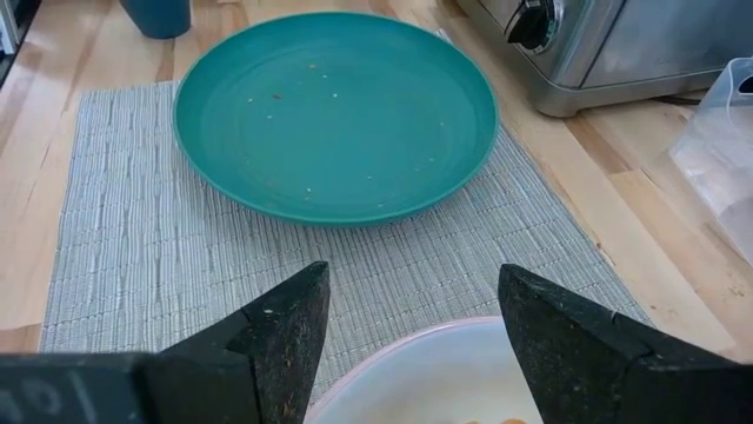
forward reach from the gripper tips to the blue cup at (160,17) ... 0.348m
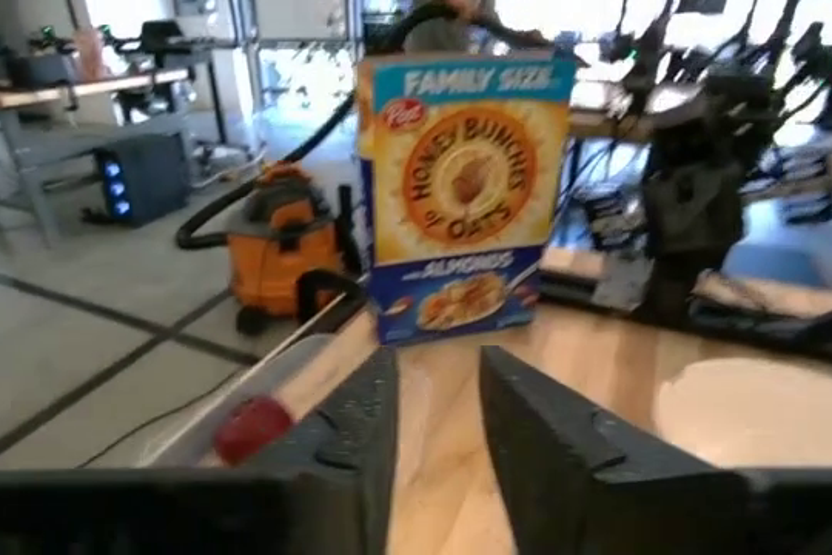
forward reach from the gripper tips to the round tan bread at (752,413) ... 0.251m
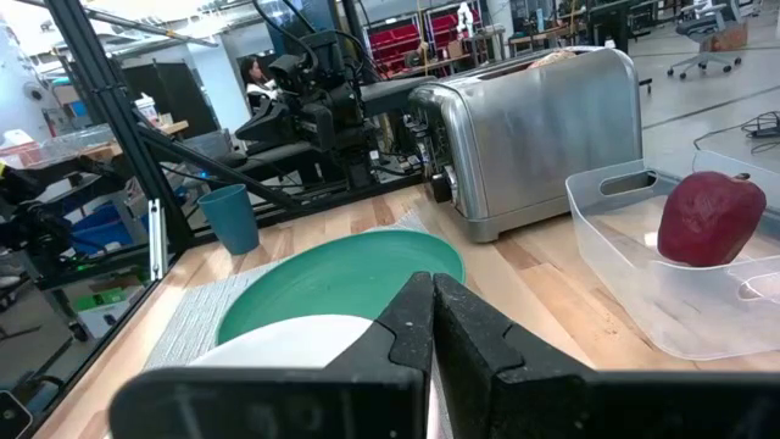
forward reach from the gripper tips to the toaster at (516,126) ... 0.367m
